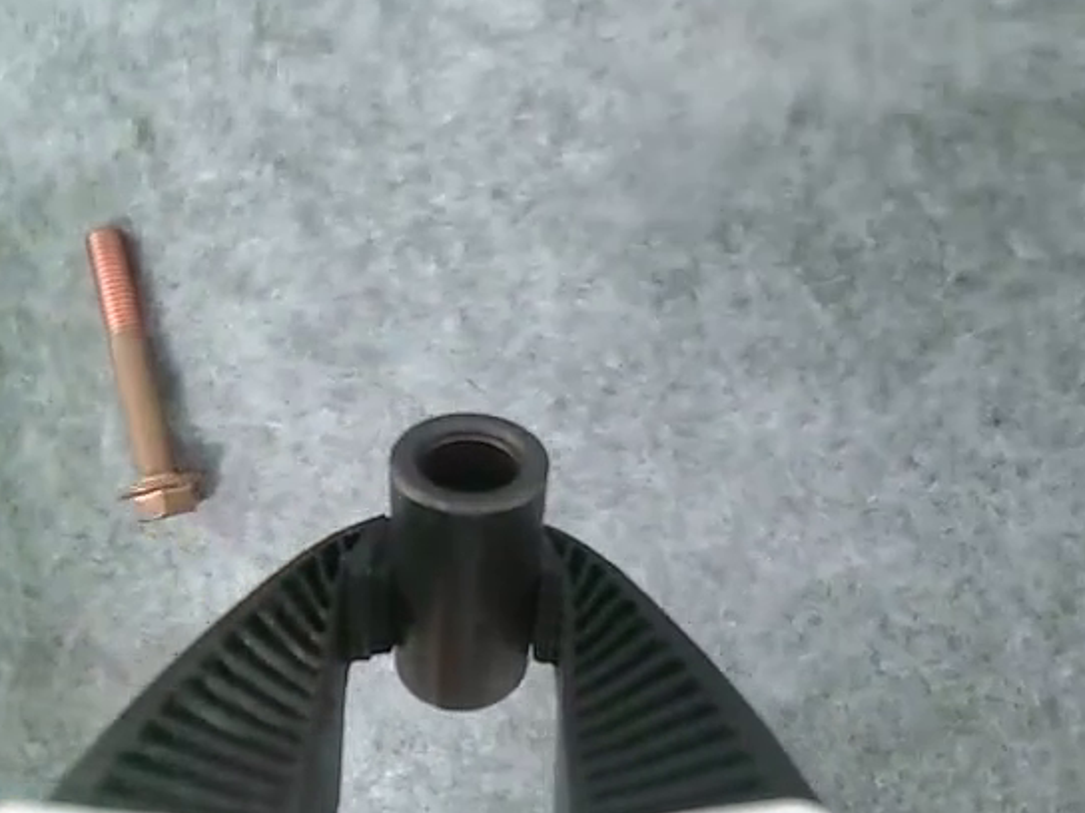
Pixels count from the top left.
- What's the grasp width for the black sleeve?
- Approximately 0.020m.
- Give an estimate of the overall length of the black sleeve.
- Approximately 0.043m.
